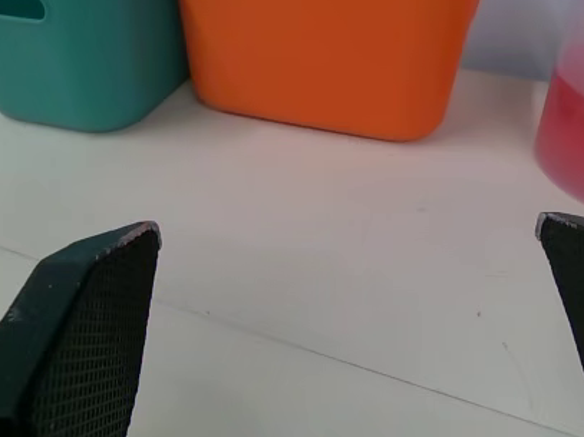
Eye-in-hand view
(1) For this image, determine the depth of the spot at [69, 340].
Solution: 6.6 centimetres
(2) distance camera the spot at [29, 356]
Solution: 6.1 centimetres
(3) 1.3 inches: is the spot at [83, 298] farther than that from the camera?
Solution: Yes
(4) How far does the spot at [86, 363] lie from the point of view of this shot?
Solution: 7.0 centimetres
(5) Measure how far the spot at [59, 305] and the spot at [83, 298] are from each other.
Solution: 0.4 centimetres
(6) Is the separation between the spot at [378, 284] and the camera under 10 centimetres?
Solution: No
